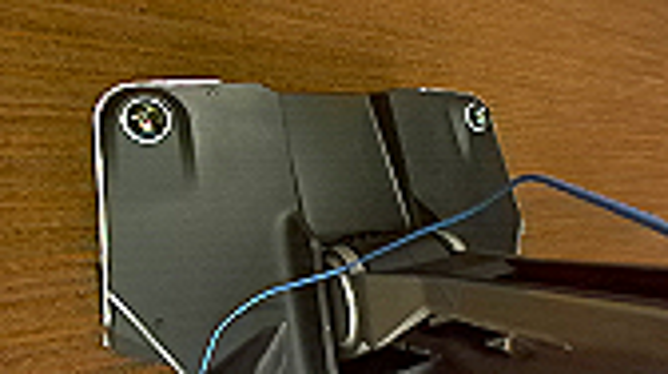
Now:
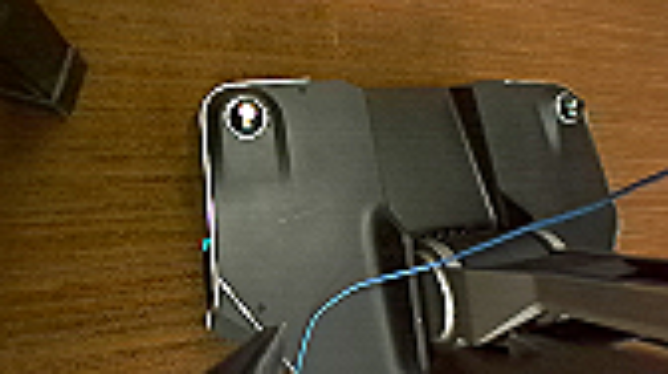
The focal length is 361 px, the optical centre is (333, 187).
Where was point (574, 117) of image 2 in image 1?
[482, 125]
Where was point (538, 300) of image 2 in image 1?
[424, 304]
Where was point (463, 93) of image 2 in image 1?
[380, 100]
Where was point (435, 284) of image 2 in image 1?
[340, 289]
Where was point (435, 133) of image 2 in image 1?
[353, 138]
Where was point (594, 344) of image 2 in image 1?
[475, 342]
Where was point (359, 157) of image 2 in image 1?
[271, 162]
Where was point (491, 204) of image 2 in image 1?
[405, 208]
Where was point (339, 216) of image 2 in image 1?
[249, 224]
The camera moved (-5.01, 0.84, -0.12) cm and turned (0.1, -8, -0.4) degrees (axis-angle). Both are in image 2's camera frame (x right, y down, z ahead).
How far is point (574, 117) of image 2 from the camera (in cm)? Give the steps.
In image 1: (482, 125)
Lens distortion: small
Corrected for the turn = (482, 125) rotated by (-0.1, 8, 0.4) degrees = (545, 123)
Disparity in x = 545 - 574 = -29 px
Pixels from centre = 545 - 333 = 212 px
Depth = (focal length * move right - pixels from centre * move ahead) / disparity = (361 * (-5.01) - 212 * (-0.12)) / (-29) = (-1808.61 - (-25.44)) / (-29) = -1783.17 / (-29) = 61.5 cm
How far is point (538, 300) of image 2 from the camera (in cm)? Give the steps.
In image 1: (424, 304)
Lens distortion: small
Corrected for the turn = (424, 304) rotated by (-0.1, 8, 0.4) degrees = (479, 311)
Disparity in x = 479 - 538 = -59 px
Pixels from centre = 479 - 333 = 146 px
Depth = (focal length * move right - pixels from centre * move ahead) / disparity = (361 * (-5.01) - 146 * (-0.12)) / (-59) = (-1808.61 - (-17.52)) / (-59) = -1791.09 / (-59) = 30.4 cm
